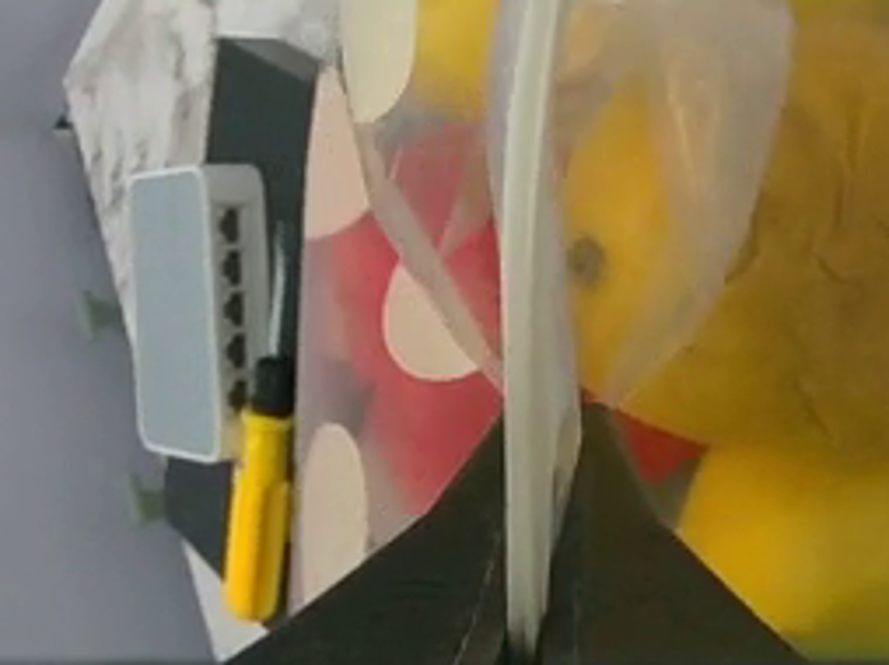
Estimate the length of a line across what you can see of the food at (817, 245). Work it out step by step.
Physical size ~ 5.9 cm
Opposite edges: (817, 22), (817, 446)
Size in pixels = 446 - 22 = 424 px
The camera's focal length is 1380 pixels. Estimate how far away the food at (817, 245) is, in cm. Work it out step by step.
Distance from the camera = focal length * physical size / size in pixels = 1380 * 5.9 / 424 = 19.2 cm
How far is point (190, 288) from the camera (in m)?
0.480
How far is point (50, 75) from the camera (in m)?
0.706
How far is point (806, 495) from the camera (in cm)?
19.0
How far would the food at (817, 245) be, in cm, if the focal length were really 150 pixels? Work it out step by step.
Distance from the camera = focal length * physical size / size in pixels = 150 * 5.9 / 424 = 2.1 cm
